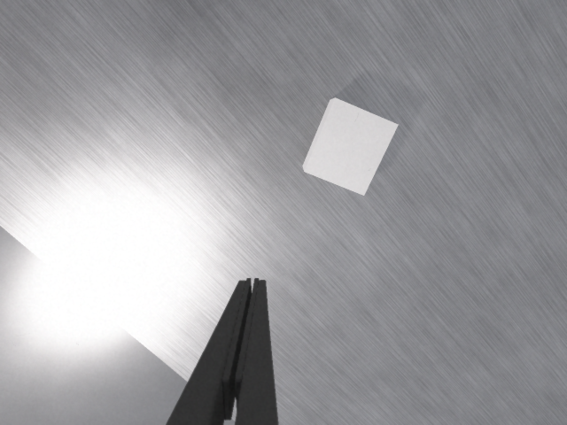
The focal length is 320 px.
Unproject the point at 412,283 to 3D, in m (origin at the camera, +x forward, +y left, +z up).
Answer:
(0.235, -0.095, -0.053)

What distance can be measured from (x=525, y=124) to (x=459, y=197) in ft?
0.192

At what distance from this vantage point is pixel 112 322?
9.88 inches

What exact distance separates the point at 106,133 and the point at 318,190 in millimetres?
144

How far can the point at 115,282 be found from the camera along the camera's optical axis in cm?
23.9

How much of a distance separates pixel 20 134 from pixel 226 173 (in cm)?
13.6

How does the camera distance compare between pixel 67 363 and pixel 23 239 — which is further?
pixel 67 363

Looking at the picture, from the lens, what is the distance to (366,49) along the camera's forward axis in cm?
19.1

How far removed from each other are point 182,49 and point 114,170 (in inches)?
3.56

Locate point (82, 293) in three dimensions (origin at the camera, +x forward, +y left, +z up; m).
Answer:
(0.242, 0.152, -0.061)

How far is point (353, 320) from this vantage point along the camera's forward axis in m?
0.245

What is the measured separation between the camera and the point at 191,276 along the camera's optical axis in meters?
0.236

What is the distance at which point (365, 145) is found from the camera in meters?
0.184

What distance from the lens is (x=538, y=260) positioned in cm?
22.8

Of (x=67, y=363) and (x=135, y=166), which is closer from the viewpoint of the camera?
(x=135, y=166)

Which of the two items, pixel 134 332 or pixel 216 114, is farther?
pixel 134 332

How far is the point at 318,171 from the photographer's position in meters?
0.189
